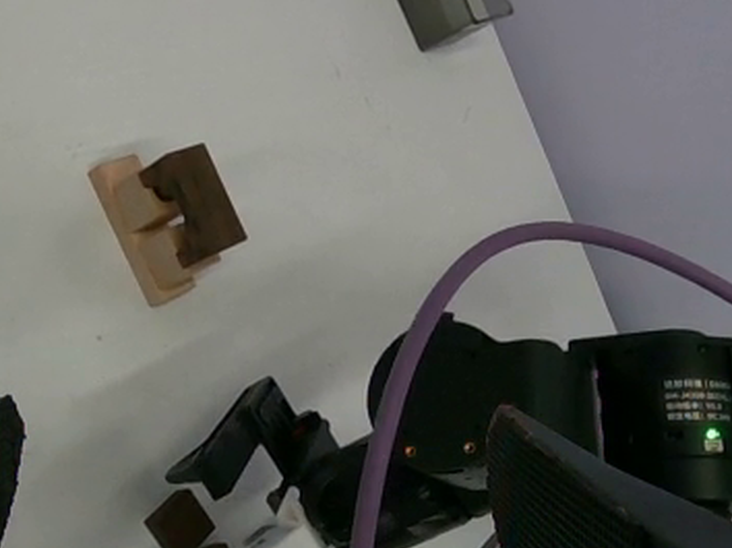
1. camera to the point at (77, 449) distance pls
Approximately 0.422 m.
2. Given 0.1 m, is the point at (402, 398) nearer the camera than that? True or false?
false
